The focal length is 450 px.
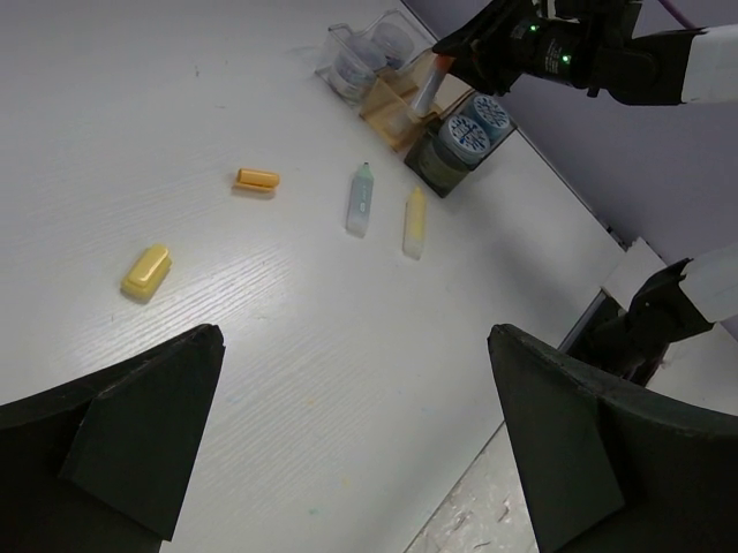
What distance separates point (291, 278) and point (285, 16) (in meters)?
0.405

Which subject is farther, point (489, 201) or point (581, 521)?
point (489, 201)

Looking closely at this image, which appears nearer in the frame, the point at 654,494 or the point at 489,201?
the point at 654,494

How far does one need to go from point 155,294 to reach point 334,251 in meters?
0.176

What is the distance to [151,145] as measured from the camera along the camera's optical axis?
1.398ft

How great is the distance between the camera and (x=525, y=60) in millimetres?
465

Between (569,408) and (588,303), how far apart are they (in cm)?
58.8

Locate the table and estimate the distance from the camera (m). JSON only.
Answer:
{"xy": [355, 347], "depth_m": 0.425}

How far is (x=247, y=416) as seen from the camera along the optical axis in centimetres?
35.3

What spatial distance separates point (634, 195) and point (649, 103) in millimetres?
370

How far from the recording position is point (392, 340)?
0.448 meters

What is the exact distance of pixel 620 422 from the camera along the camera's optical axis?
2.86 inches

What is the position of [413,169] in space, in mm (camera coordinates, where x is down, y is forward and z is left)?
(-145, 578, -53)

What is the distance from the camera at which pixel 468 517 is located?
1.295 ft

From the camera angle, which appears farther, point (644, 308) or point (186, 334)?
point (644, 308)

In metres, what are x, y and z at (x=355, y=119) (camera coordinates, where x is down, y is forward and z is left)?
(-0.210, 0.577, 0.021)

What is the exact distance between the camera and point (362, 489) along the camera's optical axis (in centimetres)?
36.7

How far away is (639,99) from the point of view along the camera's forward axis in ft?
1.324
